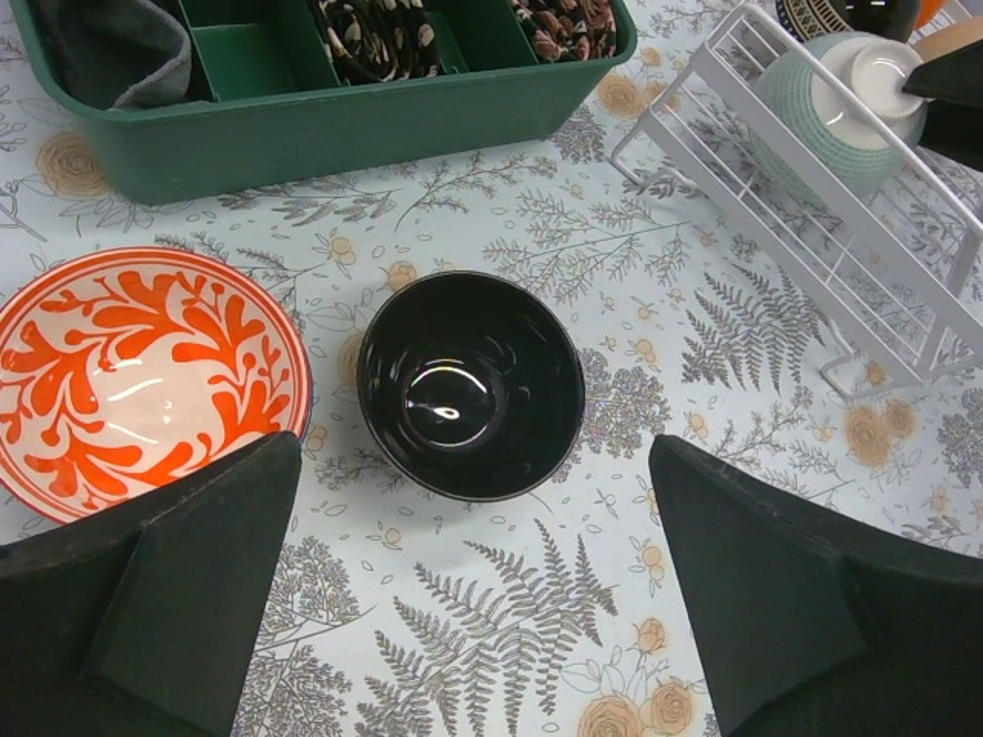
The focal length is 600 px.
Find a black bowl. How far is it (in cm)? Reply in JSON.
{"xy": [469, 369], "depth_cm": 33.0}
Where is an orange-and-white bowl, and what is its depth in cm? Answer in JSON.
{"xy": [151, 360], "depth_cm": 26.8}
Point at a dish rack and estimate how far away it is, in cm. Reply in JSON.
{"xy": [906, 275], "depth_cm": 34.8}
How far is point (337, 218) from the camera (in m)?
0.347
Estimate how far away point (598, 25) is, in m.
0.362
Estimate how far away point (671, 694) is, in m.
0.336
